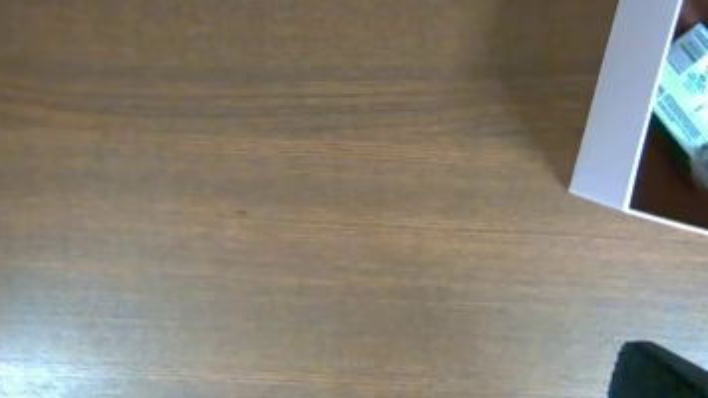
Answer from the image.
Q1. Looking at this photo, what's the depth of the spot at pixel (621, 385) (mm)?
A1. roughly 98 mm

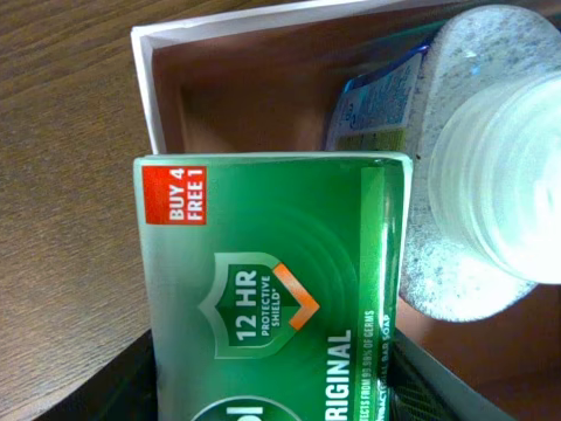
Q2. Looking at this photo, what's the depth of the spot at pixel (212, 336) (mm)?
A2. roughly 71 mm

